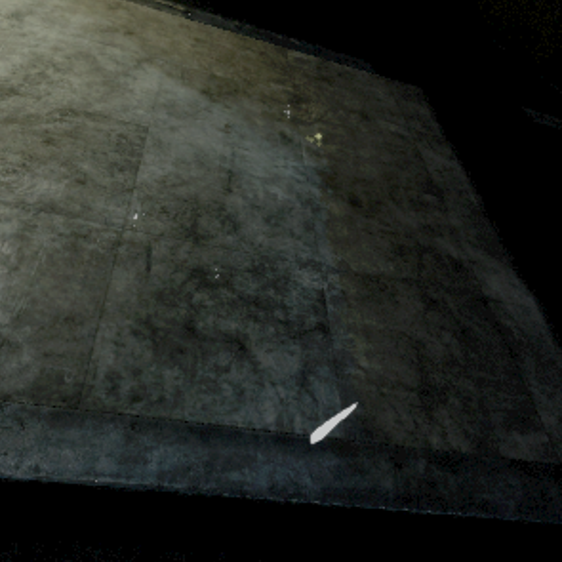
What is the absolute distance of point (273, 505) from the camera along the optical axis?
276cm

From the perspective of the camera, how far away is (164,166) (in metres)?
4.28

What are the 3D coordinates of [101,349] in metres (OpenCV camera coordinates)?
(-0.85, 0.31, 3.04)

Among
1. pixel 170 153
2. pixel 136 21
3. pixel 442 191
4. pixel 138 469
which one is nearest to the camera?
pixel 138 469

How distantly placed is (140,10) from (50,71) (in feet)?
6.25

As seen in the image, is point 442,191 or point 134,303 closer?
point 134,303

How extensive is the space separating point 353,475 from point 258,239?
166 cm

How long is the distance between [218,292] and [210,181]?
3.58 feet

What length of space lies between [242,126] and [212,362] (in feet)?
8.31

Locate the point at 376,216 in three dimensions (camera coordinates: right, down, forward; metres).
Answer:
(0.74, -0.51, 4.65)

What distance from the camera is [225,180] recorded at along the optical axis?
14.4ft

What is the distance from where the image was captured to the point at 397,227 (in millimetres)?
4626

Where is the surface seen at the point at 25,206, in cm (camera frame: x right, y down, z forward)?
(-146, -45, 358)

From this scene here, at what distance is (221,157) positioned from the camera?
4602 mm

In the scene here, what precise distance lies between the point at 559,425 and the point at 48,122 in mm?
3829

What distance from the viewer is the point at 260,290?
3663mm

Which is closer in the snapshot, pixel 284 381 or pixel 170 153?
pixel 284 381

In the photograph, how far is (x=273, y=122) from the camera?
5.27 m

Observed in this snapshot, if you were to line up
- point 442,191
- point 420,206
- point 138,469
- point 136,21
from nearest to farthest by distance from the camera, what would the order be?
point 138,469, point 420,206, point 442,191, point 136,21

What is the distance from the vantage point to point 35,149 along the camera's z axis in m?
3.99

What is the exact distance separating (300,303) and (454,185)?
2512 mm

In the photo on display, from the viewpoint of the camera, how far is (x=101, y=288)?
331 centimetres
